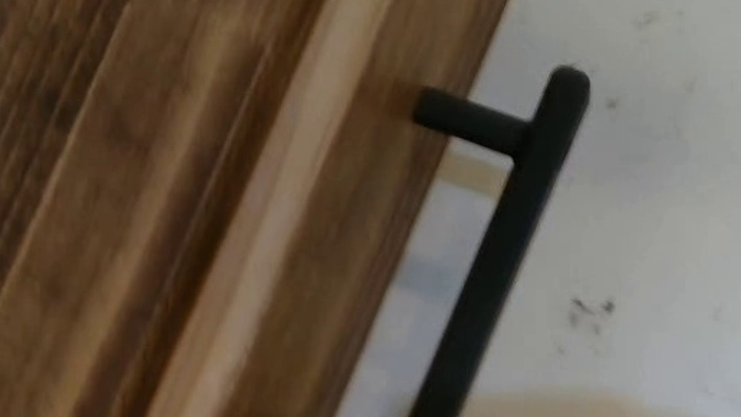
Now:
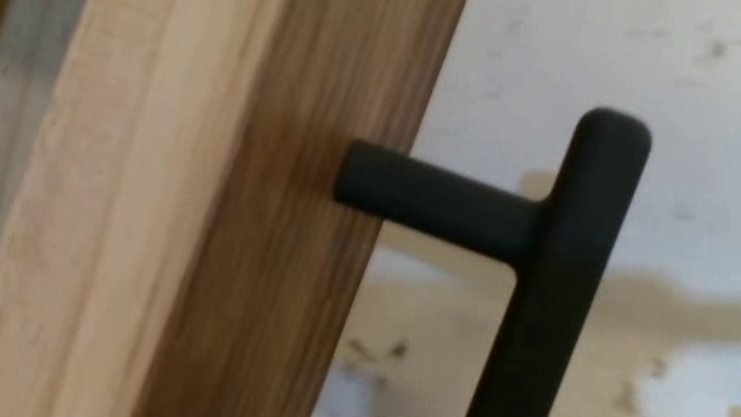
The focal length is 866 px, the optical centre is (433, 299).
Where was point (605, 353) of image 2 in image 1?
out of view
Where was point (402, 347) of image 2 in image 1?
[611, 303]
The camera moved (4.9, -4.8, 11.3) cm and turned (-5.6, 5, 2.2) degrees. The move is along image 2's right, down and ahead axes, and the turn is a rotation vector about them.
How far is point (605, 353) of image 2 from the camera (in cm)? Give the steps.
Same point in image 1: out of view, so can't triangulate
Depth ≈ 23.3 cm
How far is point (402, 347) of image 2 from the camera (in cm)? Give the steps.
Same point in image 1: (611, 303)
Lens distortion: small
With the camera's turn undone = (611, 303) rotated by (5.6, -5, -2.2) degrees = (532, 213)
Parallax in y = 213 - 347 = -134 px
Pixels from centre = 213 - 299 = -86 px
Depth = (focal length * move down - pixels from centre * move ahead) / parallax = (866 * (-4.8) - (-86) * 11.3) / (-134) = (-4156.8 - (-971.8)) / (-134) = -3185 / (-134) = 23.8 cm
